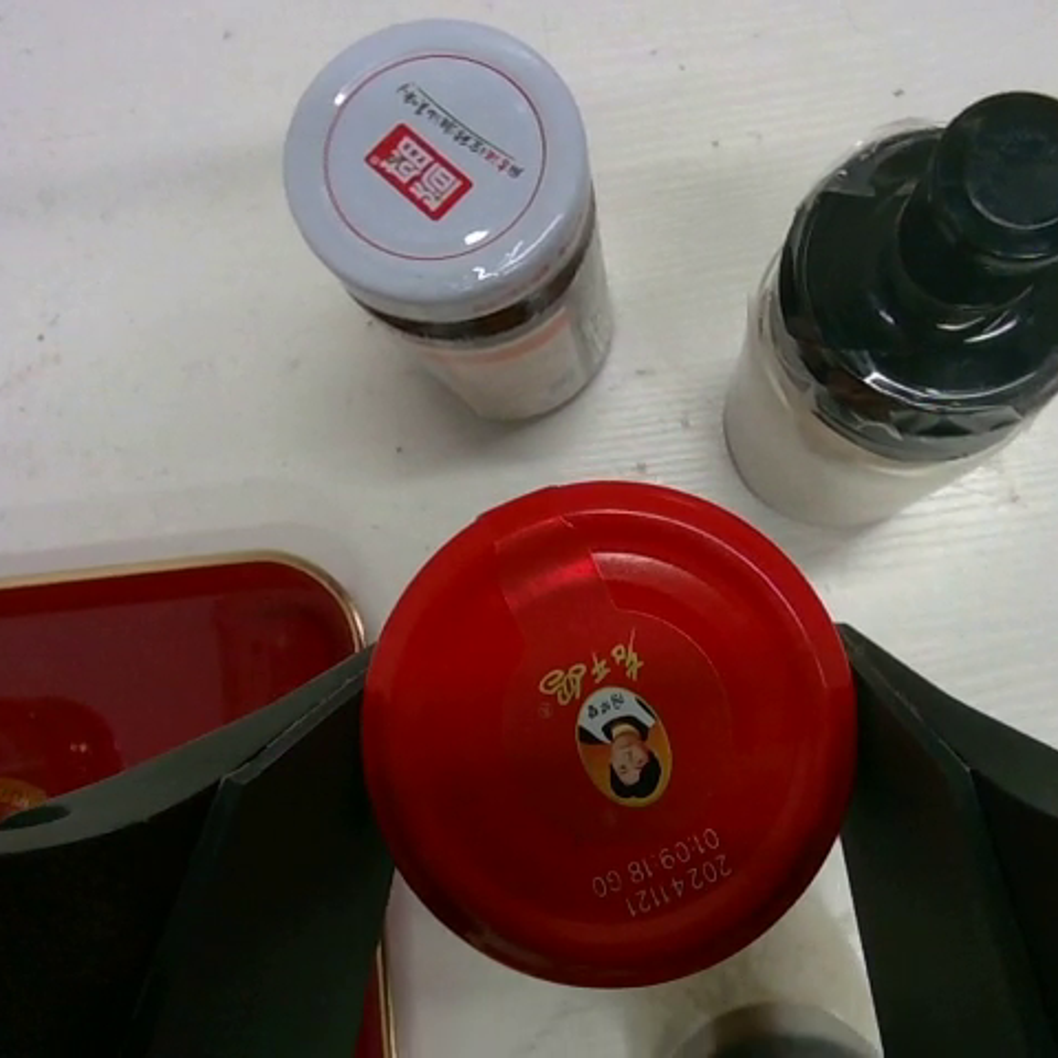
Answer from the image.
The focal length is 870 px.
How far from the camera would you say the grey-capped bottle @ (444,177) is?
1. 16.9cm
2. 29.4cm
1. 16.9cm
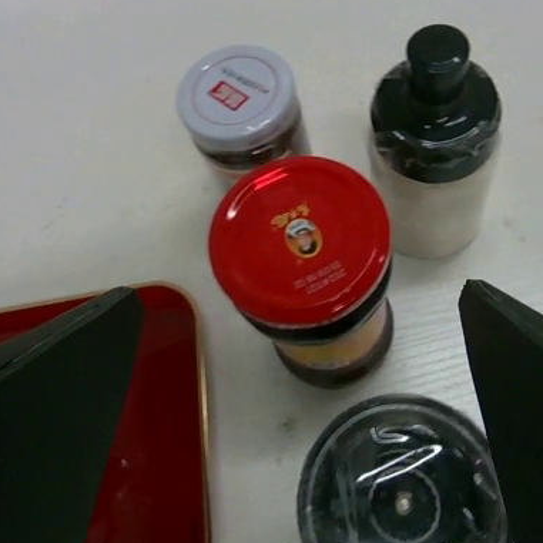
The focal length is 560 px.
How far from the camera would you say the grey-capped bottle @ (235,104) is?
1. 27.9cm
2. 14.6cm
1. 27.9cm
